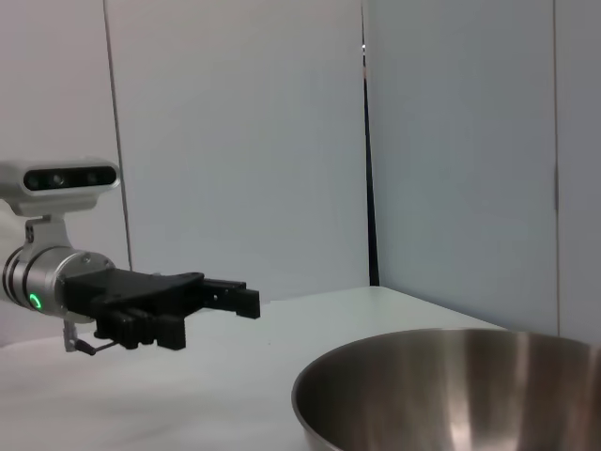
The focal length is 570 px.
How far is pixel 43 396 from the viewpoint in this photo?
23.72 inches

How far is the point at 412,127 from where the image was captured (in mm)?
899

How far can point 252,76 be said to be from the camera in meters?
0.91

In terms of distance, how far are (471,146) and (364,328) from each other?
11.41 inches

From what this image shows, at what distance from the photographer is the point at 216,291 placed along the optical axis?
452mm

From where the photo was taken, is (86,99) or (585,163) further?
(86,99)

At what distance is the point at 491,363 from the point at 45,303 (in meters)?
0.33

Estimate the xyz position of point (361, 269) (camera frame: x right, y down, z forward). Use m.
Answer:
(0.100, 0.078, 1.044)

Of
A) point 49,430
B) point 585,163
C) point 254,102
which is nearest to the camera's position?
point 49,430

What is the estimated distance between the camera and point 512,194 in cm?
72.0

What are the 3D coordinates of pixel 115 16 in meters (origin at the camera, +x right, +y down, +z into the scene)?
(-0.269, -0.297, 0.810)

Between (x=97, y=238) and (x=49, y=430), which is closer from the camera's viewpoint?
(x=49, y=430)

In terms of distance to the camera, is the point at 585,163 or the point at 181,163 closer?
the point at 585,163

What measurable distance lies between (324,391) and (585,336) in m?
0.40

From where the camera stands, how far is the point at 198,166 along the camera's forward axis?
0.89 meters

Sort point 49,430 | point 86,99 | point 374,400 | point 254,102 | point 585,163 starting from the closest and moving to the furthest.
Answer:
1. point 374,400
2. point 49,430
3. point 585,163
4. point 86,99
5. point 254,102

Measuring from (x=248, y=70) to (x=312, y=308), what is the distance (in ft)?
1.28

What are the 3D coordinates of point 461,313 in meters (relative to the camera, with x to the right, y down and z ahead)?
(0.229, 0.128, 0.844)

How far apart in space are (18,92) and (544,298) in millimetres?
731

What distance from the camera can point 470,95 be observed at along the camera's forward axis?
0.77 m

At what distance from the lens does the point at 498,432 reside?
0.40m

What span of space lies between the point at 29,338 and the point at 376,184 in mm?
606

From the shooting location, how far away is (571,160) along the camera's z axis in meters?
0.63
